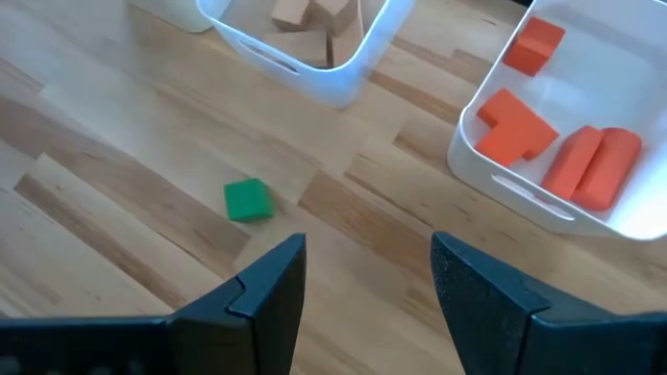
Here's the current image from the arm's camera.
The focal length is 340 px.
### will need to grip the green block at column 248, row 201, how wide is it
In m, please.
About 0.036 meters.

